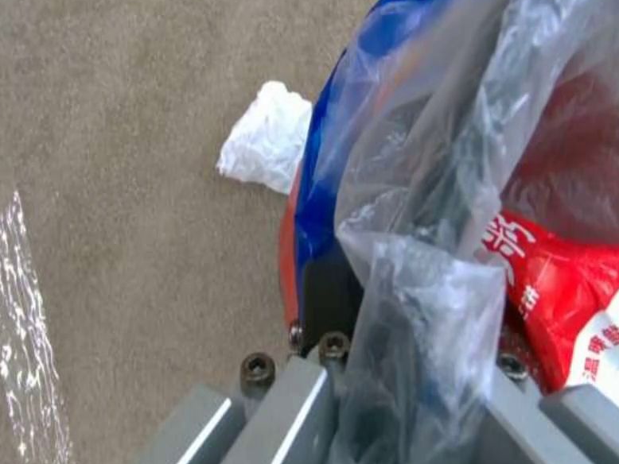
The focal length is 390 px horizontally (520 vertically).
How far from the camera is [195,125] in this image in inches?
15.89

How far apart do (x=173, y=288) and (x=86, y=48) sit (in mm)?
194

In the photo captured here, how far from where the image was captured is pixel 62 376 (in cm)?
35.9

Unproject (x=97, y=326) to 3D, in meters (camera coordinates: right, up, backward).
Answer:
(-0.201, -0.067, -0.369)

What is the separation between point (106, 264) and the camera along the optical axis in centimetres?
37.5

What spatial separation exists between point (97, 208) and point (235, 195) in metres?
0.130

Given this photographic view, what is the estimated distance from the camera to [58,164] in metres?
0.370

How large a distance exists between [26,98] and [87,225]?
0.103 meters

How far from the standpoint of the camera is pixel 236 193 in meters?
0.410

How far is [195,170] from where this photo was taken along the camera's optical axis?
401 millimetres

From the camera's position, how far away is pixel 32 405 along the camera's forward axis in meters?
0.351

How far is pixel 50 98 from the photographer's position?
0.372m

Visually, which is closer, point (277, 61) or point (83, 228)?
point (83, 228)

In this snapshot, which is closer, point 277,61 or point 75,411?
point 75,411

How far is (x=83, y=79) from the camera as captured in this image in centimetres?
38.0

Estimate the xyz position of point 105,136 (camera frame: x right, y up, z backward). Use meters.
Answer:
(-0.198, 0.070, -0.382)

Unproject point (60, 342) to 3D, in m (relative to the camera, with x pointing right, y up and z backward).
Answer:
(-0.231, -0.077, -0.360)

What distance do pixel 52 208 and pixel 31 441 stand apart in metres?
0.160

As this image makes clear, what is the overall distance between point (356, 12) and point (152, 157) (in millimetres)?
263

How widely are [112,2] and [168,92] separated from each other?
0.272 feet
